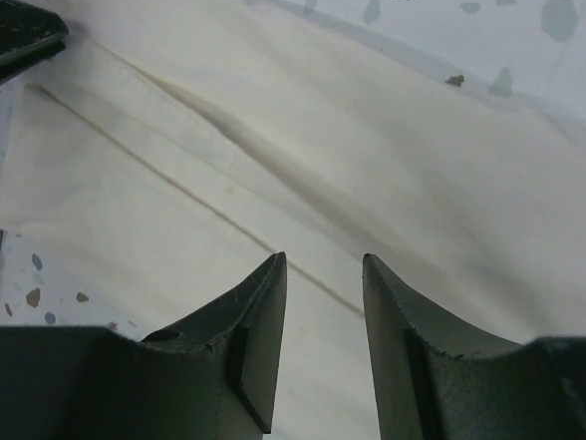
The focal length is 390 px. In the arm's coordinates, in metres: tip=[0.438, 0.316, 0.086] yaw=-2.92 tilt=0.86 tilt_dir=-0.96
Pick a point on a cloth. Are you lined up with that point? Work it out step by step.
Cloth: pixel (206, 133)
Spot straight below the gripper: (374, 238)
Gap right in the image ≈ -0.108 m
Gap up in the image ≈ 0.060 m
Image right, in the arm's axes = (cos(yaw), sin(yaw)) = (cos(-2.92), sin(-2.92)) = (-0.976, -0.220)
Image up, in the arm's axes = (-sin(yaw), cos(yaw)) = (0.220, -0.976)
Move = gap right * image right + gap up * image up = -0.108 * (-0.976, -0.220) + 0.060 * (0.220, -0.976) = (0.119, -0.035) m
Goal = tip + move = (0.438, 0.316) + (0.119, -0.035) = (0.557, 0.281) m
Length of the move = sqrt(0.119^2 + (-0.035)^2) = 0.124 m
Lined up (within 0.02 m)? 0.124 >= 0.02, so no
